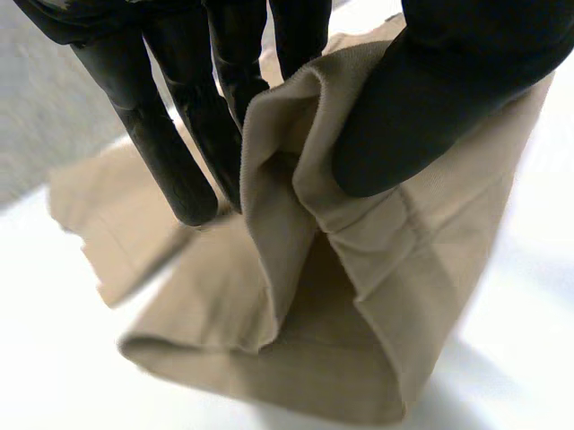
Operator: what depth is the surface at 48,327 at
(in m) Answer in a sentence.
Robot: Measured from the camera, the surface at 48,327 is 0.427 m away.
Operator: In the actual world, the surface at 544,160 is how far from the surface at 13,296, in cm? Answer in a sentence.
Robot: The real-world distance between the surface at 544,160 and the surface at 13,296 is approximately 69.9 cm.
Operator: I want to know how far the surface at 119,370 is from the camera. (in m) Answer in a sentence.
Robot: The range from the camera to the surface at 119,370 is 0.375 m.
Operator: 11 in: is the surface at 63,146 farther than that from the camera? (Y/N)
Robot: Y.
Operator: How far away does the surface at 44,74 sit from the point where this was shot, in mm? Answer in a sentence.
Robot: In camera coordinates, the surface at 44,74 has a depth of 606 mm.
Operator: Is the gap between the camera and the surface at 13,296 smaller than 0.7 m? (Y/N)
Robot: Y.
